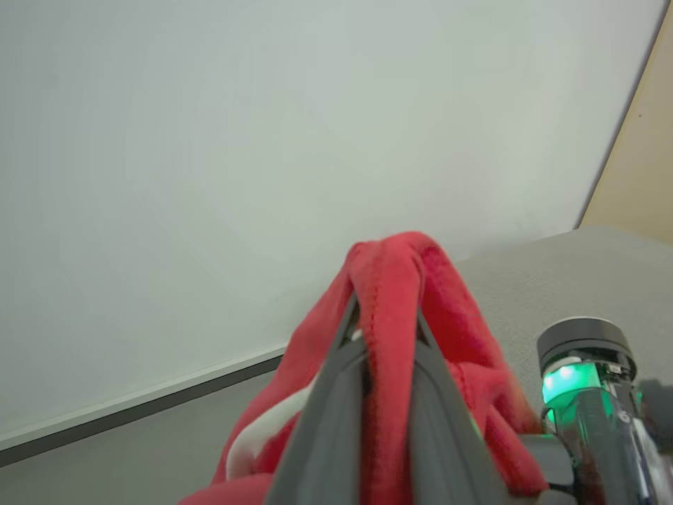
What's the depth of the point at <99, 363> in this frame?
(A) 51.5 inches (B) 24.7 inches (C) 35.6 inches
(B)
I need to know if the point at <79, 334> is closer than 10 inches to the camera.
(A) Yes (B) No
(B)
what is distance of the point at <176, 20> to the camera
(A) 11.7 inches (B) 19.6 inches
(B)
